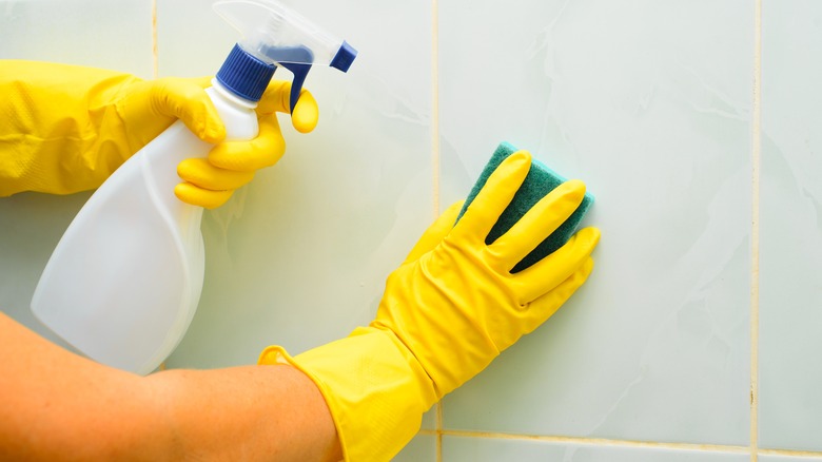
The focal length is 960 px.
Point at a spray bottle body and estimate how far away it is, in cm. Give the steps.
Location: (135, 253)
Edge pixels: (86, 354), (219, 84)
Size in pixels = √((219 - 86)² + (354 - 84)²) = 301 px
True size ≈ 21.1 cm
Depth = focal length · true size / size in pixels = 960 · 21.1 / 301 = 67.3 cm
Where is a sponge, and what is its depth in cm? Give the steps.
Location: (525, 203)
Edge pixels: (489, 160), (563, 244)
Size in pixels = √((563 - 489)² + (244 - 160)²) = 112 px
True size ≈ 7.8 cm
Depth = focal length · true size / size in pixels = 960 · 7.8 / 112 = 66.9 cm
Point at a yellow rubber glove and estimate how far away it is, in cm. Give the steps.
Location: (446, 315)
Edge pixels: (335, 420), (582, 186)
Size in pixels = √((582 - 335)² + (420 - 186)²) = 340 px
True size ≈ 23.6 cm
Depth = focal length · true size / size in pixels = 960 · 23.6 / 340 = 66.6 cm
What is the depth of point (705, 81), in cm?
67.8
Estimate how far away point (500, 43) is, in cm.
70.1
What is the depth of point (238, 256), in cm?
74.7
